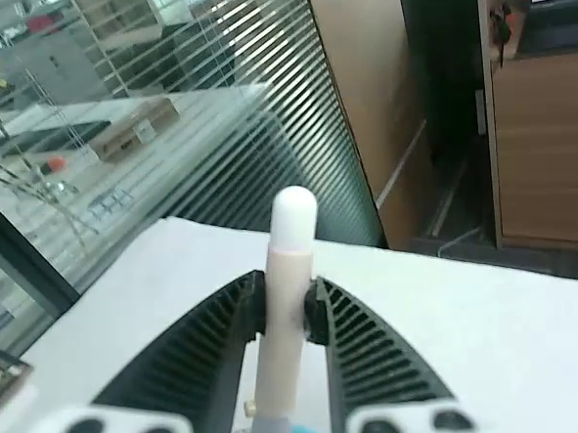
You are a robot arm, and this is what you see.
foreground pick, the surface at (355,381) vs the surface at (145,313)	The surface at (355,381).
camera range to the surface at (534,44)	45 in.
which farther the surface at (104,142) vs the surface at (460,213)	The surface at (460,213).
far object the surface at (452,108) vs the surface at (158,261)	The surface at (452,108).
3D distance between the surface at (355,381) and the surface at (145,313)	21 in.
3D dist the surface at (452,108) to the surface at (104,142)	66 in.
